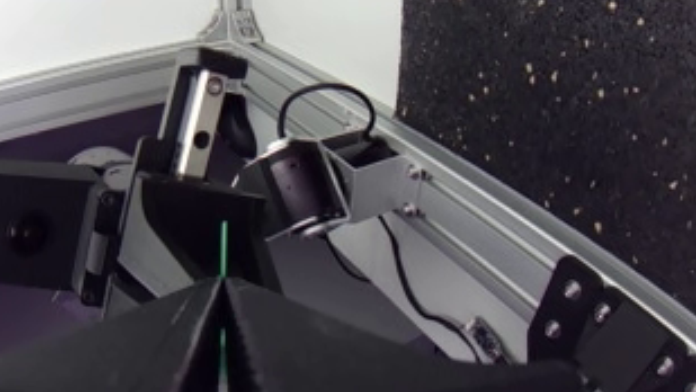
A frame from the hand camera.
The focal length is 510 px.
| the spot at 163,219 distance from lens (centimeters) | 15.5 |
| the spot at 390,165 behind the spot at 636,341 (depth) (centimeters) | 18.1 |
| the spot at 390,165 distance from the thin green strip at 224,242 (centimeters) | 30.9 |
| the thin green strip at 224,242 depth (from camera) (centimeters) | 15.8 |
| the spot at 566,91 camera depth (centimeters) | 32.7 |
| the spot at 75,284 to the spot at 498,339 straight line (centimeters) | 39.9 |
